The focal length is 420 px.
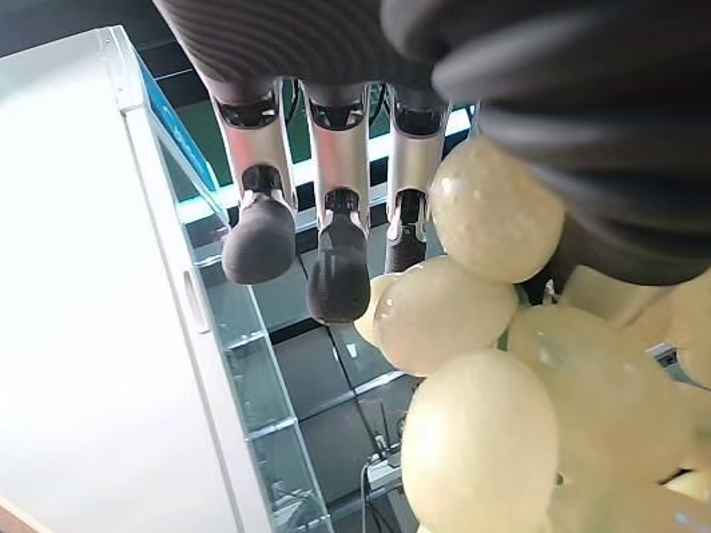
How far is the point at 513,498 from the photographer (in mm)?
60

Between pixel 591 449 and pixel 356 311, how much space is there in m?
0.06

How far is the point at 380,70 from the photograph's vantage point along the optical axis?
7.9cm

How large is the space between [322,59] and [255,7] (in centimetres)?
1.3

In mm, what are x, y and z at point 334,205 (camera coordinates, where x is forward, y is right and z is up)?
(144, -7, 20)

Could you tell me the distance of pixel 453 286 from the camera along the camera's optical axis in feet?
0.25

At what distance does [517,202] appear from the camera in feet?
0.21

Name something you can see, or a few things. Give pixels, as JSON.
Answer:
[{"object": "grapes", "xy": [480, 397]}]

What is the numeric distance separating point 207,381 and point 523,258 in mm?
906

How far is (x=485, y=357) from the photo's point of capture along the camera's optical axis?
0.231ft

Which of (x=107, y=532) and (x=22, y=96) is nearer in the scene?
(x=107, y=532)

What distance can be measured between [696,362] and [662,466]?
0.02m

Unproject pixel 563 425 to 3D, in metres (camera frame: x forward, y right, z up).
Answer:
(0.070, 0.037, -0.028)

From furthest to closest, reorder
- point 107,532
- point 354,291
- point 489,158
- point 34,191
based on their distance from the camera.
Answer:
point 34,191 > point 107,532 > point 354,291 > point 489,158

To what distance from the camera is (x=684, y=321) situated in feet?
0.25

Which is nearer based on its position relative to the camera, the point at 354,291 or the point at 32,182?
the point at 354,291

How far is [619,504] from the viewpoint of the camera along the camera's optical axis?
0.222ft

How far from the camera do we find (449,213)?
7.3 centimetres
